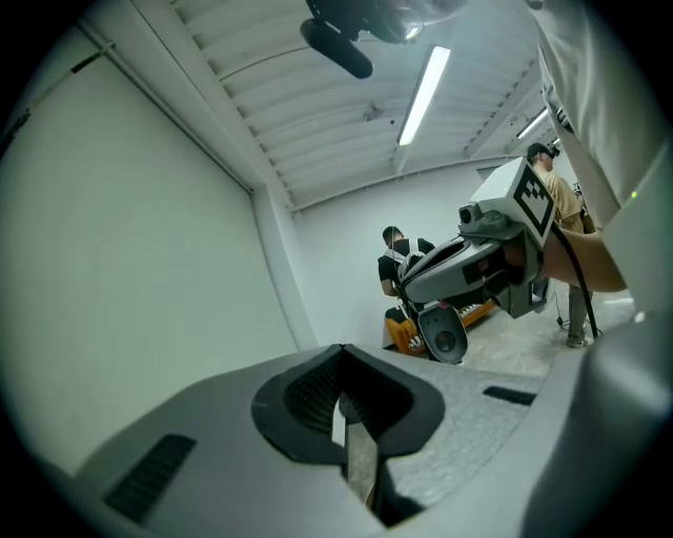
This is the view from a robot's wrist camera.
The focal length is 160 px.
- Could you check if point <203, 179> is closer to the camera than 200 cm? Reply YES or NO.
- YES.
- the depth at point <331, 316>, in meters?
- The camera is 2.479 m from point <331, 316>.
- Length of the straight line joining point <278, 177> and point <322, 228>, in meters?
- I get 1.065 m.
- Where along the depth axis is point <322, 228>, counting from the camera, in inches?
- Around 103.4 in.
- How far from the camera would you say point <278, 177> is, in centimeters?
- It's roughly 204.3 cm from the lens.
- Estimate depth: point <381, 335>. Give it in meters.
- 2.447 m.
